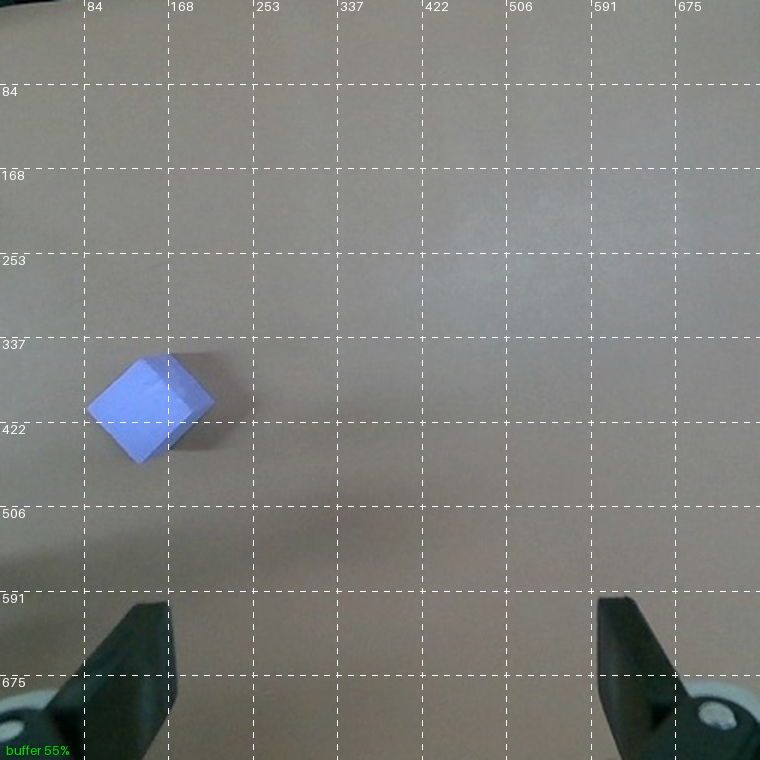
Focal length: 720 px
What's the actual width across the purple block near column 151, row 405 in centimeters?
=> 7.7 cm
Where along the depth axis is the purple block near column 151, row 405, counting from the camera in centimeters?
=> 54.7 cm
